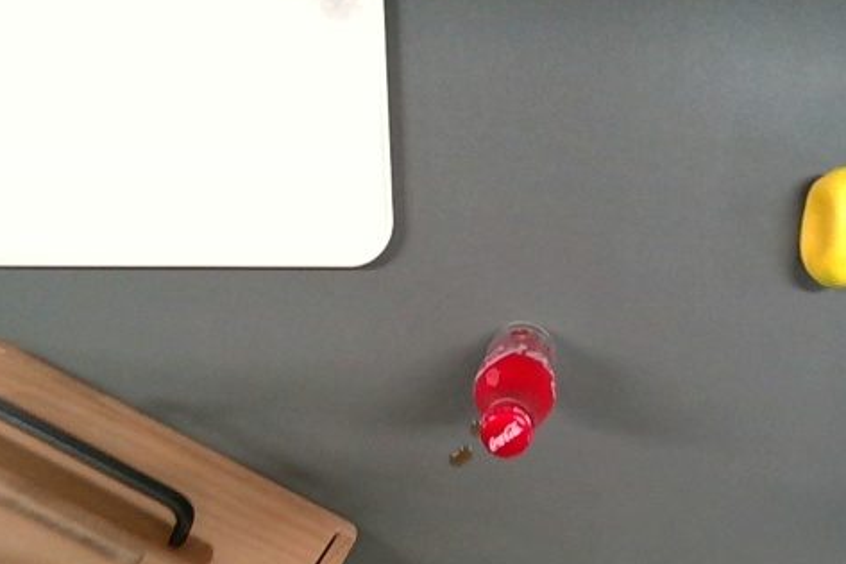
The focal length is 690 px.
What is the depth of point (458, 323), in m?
0.538
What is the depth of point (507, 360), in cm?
43.3
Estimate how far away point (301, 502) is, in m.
0.573
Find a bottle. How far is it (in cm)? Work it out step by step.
Location: (516, 387)
Opposite edges: (474, 390), (555, 390)
Size in pixels = 555 - 474 = 81 px
Physical size ≈ 5.0 cm
Depth = focal length × physical size / size in pixels = 690 × 5.0 / 81 = 42.6 cm
